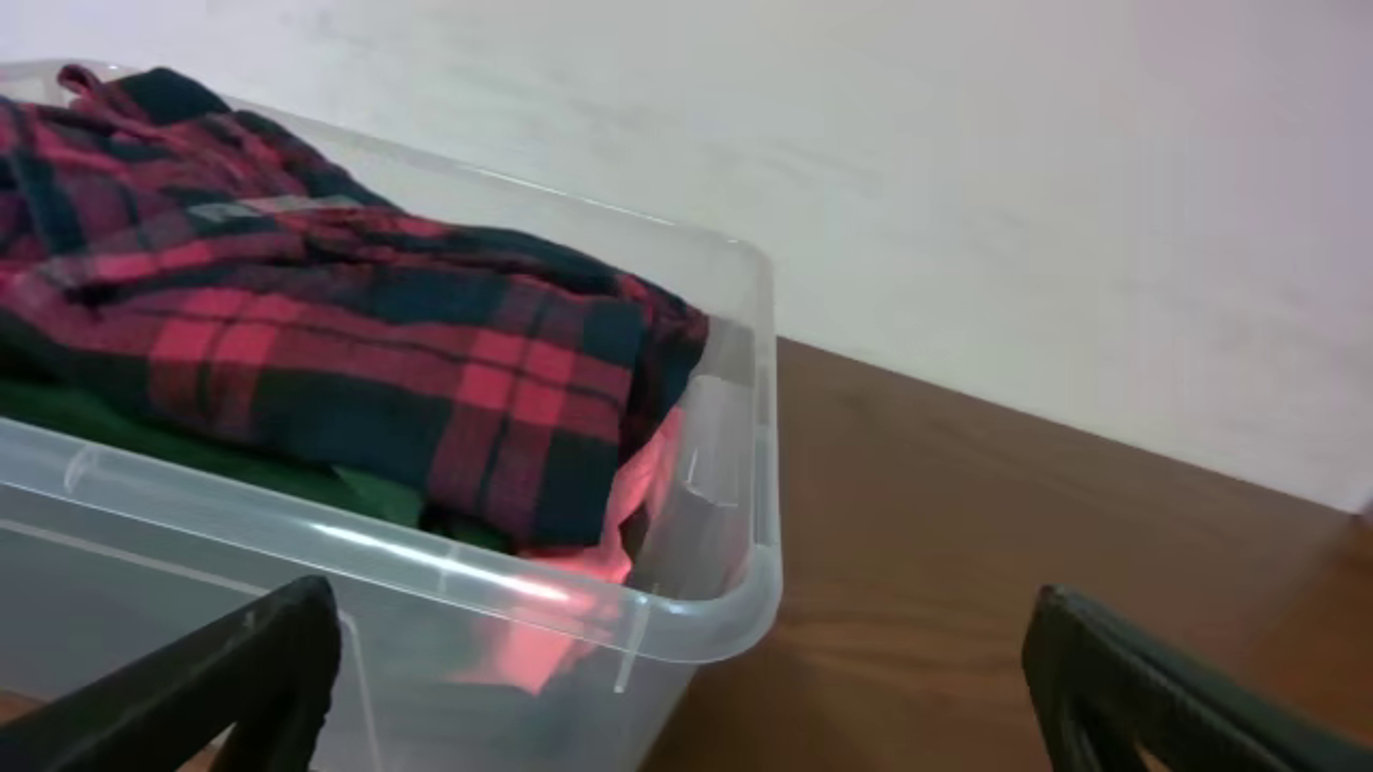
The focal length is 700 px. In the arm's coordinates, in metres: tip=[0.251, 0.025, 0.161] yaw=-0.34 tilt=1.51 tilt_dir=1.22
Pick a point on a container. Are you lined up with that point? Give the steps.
Container: at (144, 543)
Going straight down, the gripper lands: below the picture
Offset right in the picture ~ -0.122 m
Offset up in the picture ~ 0.063 m
Picture right, in the arm's axes = (cos(yaw), sin(yaw)) = (cos(-0.34), sin(-0.34)) = (0.943, -0.333)
Picture up, in the arm's axes = (-sin(yaw), cos(yaw)) = (0.333, 0.943)
Move = offset right * picture right + offset up * picture up = -0.122 * (0.943, -0.333) + 0.063 * (0.333, 0.943) = (-0.094, 0.100) m
Goal = tip + move = (0.251, 0.025) + (-0.094, 0.100) = (0.157, 0.125) m
Length of the move = sqrt((-0.094)**2 + 0.100**2) = 0.137 m
Lined up (within 0.02 m)? 0.137 >= 0.02, so no
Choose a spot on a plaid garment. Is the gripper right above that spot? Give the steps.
Plaid garment: at (346, 333)
Going straight down, the gripper lands: below the picture
Offset right in the picture ~ -0.093 m
Offset up in the picture ~ 0.113 m
Picture right, in the arm's axes = (cos(yaw), sin(yaw)) = (cos(-0.34), sin(-0.34)) = (0.943, -0.333)
Picture up, in the arm's axes = (-sin(yaw), cos(yaw)) = (0.333, 0.943)
Move = offset right * picture right + offset up * picture up = -0.093 * (0.943, -0.333) + 0.113 * (0.333, 0.943) = (-0.050, 0.138) m
Goal = tip + move = (0.251, 0.025) + (-0.050, 0.138) = (0.201, 0.163) m
Length of the move = sqrt((-0.050)**2 + 0.138**2) = 0.147 m
Lined up (within 0.02 m)? 0.147 >= 0.02, so no
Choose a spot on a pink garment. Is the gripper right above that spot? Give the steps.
Pink garment: at (537, 652)
Going straight down, the gripper lands: below the picture
Offset right in the picture ~ -0.022 m
Offset up in the picture ~ 0.057 m
Picture right, in the arm's axes = (cos(yaw), sin(yaw)) = (cos(-0.34), sin(-0.34)) = (0.943, -0.333)
Picture up, in the arm's axes = (-sin(yaw), cos(yaw)) = (0.333, 0.943)
Move = offset right * picture right + offset up * picture up = -0.022 * (0.943, -0.333) + 0.057 * (0.333, 0.943) = (-0.002, 0.061) m
Goal = tip + move = (0.251, 0.025) + (-0.002, 0.061) = (0.249, 0.086) m
Length of the move = sqrt((-0.002)**2 + 0.061**2) = 0.061 m
Lined up (within 0.02 m)? 0.061 >= 0.02, so no
